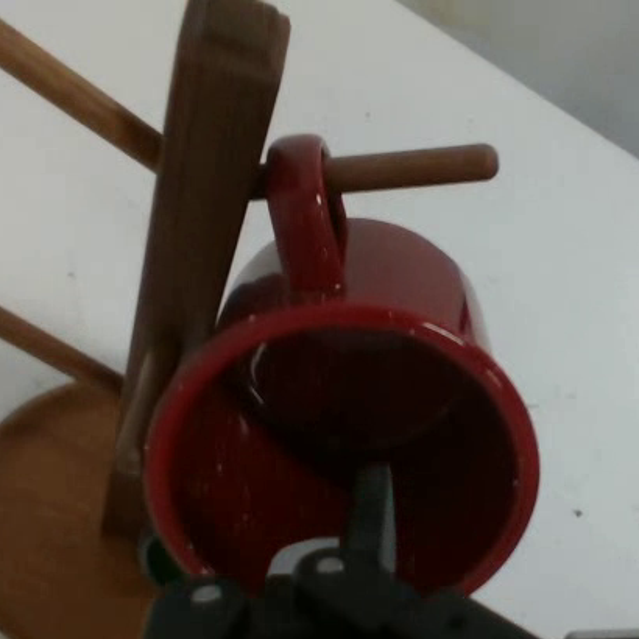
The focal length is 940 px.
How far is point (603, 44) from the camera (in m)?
1.061
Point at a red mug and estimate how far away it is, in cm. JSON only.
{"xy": [343, 362], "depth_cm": 29.8}
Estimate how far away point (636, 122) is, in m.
1.119
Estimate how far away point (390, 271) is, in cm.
24.6
